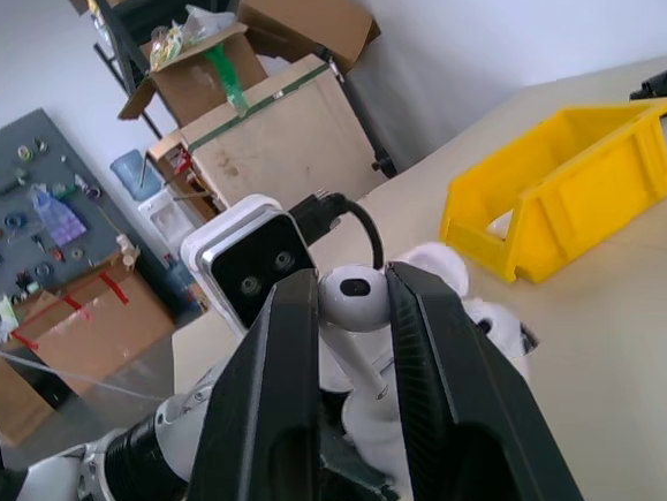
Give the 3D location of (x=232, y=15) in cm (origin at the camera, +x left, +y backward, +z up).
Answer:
(19.1, -84.6, 44.5)

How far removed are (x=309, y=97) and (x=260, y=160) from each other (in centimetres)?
15.7

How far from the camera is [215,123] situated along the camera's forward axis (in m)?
0.858

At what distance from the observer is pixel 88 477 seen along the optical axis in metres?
0.271

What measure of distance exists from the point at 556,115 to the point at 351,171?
521mm

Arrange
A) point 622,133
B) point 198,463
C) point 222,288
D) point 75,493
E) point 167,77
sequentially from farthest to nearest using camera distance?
point 167,77
point 622,133
point 75,493
point 222,288
point 198,463

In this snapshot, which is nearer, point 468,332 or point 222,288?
point 468,332

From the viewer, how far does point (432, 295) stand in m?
0.079

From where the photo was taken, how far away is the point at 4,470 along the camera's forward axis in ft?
0.863

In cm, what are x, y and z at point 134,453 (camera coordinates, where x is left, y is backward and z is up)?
(11.8, -26.5, -12.0)

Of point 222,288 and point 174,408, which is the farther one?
point 174,408

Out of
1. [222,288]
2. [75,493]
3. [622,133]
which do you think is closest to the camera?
[222,288]

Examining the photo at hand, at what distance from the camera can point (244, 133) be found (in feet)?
2.866

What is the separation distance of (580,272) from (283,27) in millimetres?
718

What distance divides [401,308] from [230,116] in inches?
33.43

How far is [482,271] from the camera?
17.11 inches

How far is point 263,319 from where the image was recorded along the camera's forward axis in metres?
0.076

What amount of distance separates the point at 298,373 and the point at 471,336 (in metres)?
0.027

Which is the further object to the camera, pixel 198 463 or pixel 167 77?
pixel 167 77

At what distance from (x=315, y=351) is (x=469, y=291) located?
37.1cm

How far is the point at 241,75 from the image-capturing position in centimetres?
86.0

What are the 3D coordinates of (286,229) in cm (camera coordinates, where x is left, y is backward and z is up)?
(1.9, -18.0, 0.8)

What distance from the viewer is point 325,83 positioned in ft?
2.916
